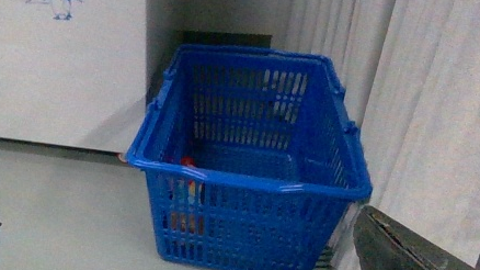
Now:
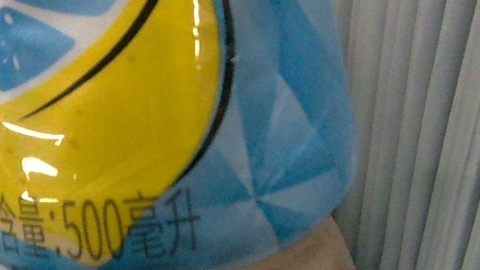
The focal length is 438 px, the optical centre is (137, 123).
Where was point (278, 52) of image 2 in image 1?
out of view
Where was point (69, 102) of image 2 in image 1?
out of view
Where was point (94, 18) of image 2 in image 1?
out of view
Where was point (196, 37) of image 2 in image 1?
out of view
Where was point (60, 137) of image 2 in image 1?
out of view
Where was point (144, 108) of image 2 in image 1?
out of view
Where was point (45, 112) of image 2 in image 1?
out of view
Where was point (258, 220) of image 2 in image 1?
out of view
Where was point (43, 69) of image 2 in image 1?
out of view
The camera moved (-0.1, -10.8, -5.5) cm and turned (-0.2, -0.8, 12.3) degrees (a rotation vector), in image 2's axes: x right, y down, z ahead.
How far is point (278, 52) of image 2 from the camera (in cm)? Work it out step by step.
In image 1: out of view, so can't triangulate
Depth by eye ≈ 7.3 cm
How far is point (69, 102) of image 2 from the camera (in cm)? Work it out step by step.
In image 1: out of view, so can't triangulate
Depth by eye ≈ 6.7 cm
